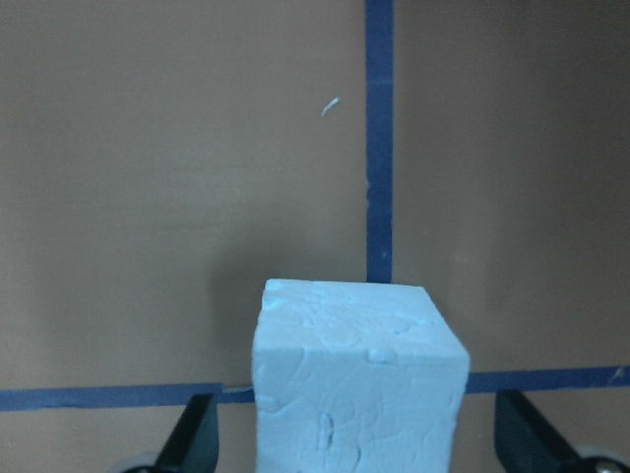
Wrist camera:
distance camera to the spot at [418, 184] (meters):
0.171
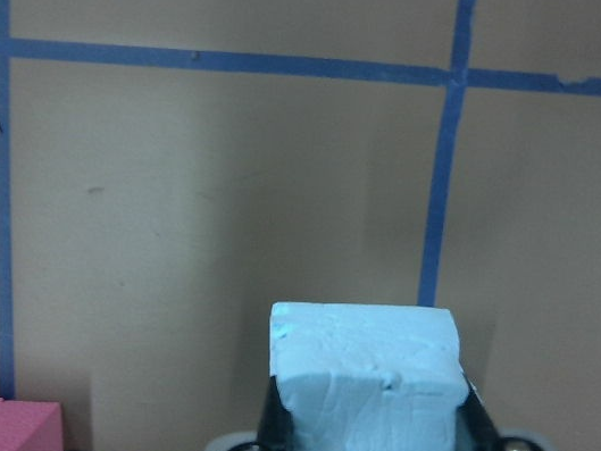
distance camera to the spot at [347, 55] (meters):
0.275
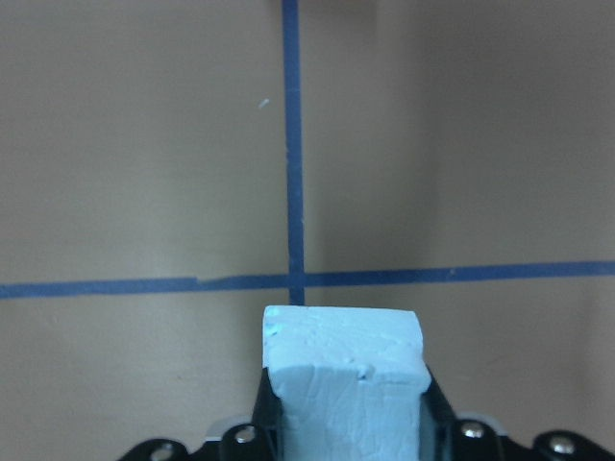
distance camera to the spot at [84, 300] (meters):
0.286
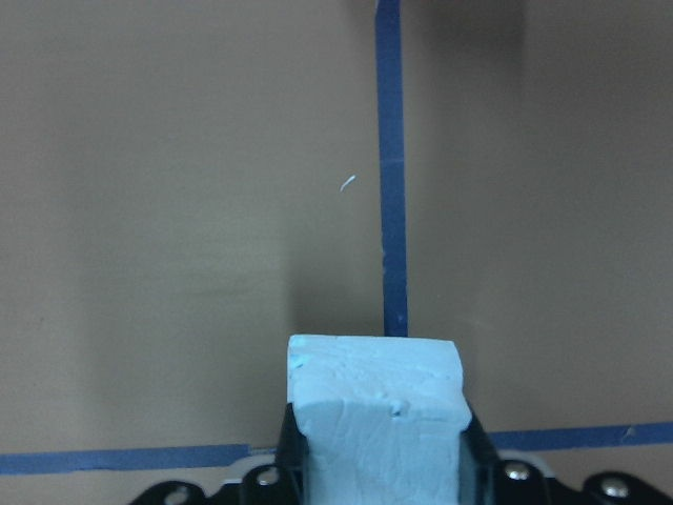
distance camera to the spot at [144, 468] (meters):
0.210
